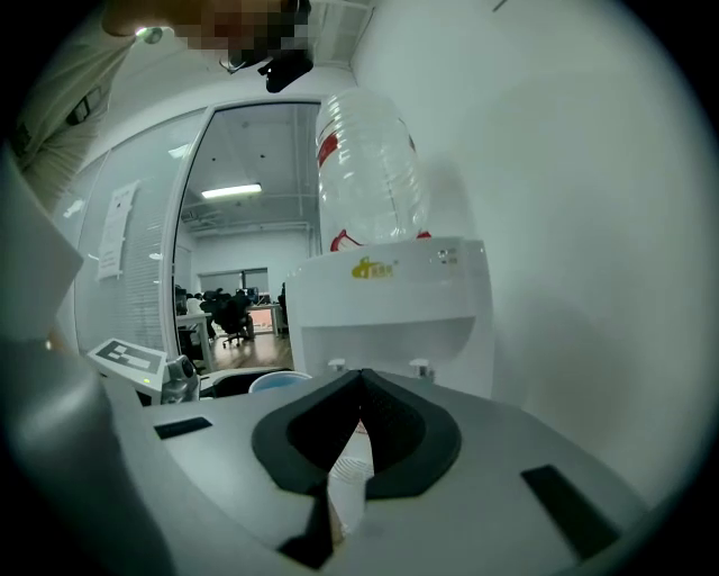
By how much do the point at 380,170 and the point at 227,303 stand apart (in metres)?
3.584

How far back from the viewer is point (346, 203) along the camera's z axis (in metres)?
0.296

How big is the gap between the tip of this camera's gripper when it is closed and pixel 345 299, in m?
0.130

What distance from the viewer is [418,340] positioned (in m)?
0.218

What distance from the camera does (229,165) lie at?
254.7 cm

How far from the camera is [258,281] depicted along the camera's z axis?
423.3cm

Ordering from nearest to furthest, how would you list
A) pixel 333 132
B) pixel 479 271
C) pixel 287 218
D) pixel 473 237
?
pixel 479 271, pixel 333 132, pixel 473 237, pixel 287 218

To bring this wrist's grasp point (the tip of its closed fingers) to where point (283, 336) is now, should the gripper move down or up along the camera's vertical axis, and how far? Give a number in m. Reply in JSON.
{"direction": "down", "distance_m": 1.088}

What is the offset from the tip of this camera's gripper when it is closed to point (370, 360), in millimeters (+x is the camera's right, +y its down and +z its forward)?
(23, 54, 131)

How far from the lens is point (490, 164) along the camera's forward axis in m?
0.269

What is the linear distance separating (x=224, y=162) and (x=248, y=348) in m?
3.774

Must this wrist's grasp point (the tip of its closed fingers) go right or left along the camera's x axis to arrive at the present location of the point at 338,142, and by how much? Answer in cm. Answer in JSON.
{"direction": "left", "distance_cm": 3.4}

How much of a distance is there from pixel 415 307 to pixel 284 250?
476.7 cm

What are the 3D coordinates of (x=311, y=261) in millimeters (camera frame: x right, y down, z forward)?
(-70, -38, 244)

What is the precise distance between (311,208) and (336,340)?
465.0 cm

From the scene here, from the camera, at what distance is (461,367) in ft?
0.668

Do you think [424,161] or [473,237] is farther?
[424,161]

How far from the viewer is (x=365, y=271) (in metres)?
0.222

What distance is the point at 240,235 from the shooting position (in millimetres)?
4069

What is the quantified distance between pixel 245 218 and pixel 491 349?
5342 mm

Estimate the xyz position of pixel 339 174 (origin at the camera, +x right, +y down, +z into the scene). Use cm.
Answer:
(-3.8, -21.8, 29.2)

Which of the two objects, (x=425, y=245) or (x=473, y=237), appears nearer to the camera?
(x=425, y=245)

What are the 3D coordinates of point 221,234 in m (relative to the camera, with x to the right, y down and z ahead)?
(-3.884, -1.497, 3.918)

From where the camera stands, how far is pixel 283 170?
9.886 feet

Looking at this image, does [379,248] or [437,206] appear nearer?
[379,248]

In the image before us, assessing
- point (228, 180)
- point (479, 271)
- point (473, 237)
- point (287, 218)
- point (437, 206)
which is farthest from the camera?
point (287, 218)

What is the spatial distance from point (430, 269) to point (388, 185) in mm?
201
